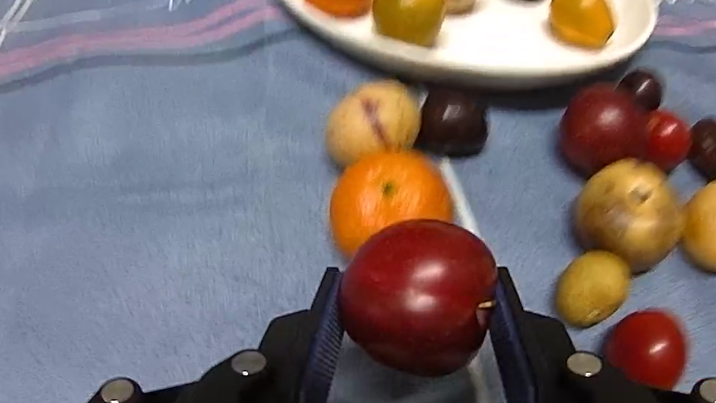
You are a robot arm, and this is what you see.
**A helper must lay a rope straight from the camera to one object. Which requires the longest rope, the dark red apple or the dark plum?**
the dark plum

**If an ultrasonic sensor beside the lens pinged both, which echo would return last: the dark plum or the dark red apple?**
the dark plum

